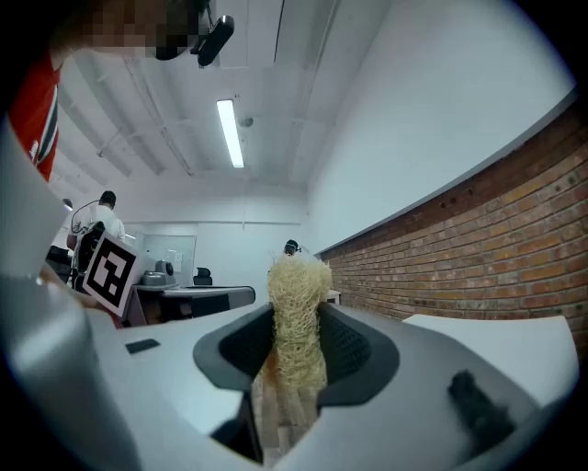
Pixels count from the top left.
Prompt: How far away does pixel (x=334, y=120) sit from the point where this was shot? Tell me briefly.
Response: In camera coordinates, pixel (x=334, y=120) has a depth of 1.69 m.

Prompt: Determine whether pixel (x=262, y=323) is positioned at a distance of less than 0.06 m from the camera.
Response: No.

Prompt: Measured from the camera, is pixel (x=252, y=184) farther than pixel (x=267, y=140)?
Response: Yes.

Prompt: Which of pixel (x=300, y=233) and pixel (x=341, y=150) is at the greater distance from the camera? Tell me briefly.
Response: Of pixel (x=300, y=233) and pixel (x=341, y=150), the more distant from the viewpoint is pixel (x=300, y=233).

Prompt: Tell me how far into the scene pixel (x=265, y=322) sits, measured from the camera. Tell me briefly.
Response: The z-distance from the camera to pixel (x=265, y=322) is 0.09 m.

